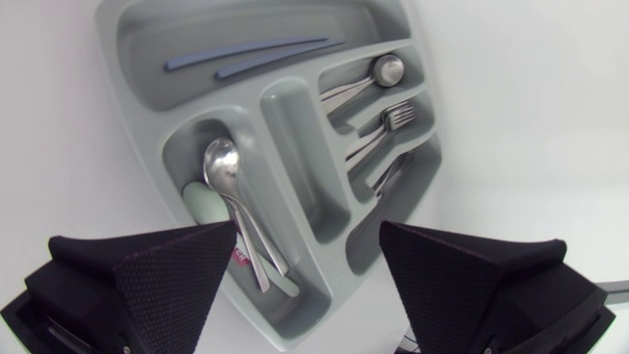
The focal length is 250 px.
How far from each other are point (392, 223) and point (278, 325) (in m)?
0.15

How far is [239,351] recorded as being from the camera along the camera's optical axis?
17.9 cm

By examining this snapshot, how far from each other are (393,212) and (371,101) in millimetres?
134

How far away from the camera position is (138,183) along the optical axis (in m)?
0.13

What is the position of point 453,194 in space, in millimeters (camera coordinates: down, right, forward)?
(55, 410, 657)

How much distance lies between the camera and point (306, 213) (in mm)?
214

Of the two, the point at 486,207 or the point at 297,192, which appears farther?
the point at 486,207

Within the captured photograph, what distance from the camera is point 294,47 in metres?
0.21

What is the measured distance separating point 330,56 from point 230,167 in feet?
0.37

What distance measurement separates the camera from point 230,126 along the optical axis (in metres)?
0.15

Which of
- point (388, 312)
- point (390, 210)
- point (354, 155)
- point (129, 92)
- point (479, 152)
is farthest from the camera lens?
point (479, 152)

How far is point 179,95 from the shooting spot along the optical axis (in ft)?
0.47

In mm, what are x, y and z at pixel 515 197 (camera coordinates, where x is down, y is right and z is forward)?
(66, 550, 523)

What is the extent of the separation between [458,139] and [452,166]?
0.08 m

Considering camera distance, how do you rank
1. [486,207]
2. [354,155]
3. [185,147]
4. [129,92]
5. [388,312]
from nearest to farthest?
[129,92] → [185,147] → [354,155] → [388,312] → [486,207]

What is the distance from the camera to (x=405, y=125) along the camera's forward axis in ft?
1.14

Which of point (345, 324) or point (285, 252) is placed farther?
point (345, 324)

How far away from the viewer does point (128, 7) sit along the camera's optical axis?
0.08m

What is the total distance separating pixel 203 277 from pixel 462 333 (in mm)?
83

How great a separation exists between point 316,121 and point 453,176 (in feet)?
1.99

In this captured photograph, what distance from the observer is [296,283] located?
213 millimetres

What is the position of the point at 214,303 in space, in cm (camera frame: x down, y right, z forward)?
(10.0, -7.7, 16.6)

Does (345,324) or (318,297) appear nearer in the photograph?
(318,297)
